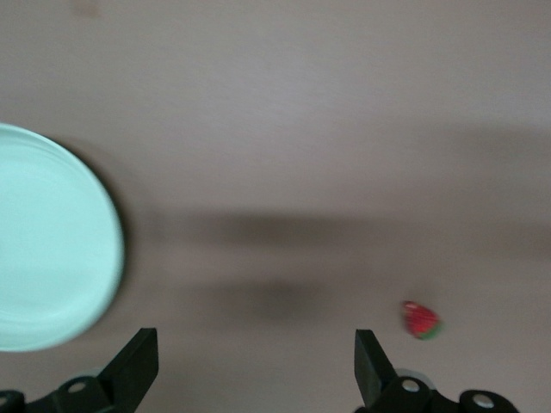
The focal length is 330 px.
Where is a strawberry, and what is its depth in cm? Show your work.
Position in the image: (422, 320)
Edges: (400, 308), (437, 333)
Apparent size = √((437 − 400)² + (333 − 308)²) = 45 px
True size ≈ 4.1 cm
Depth = focal length × true size / apparent size = 330 × 4.1 / 45 = 30.1 cm
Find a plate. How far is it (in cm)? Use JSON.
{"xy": [43, 242], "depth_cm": 30.4}
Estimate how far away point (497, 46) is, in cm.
29.2
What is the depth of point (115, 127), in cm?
29.4
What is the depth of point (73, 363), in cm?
32.7
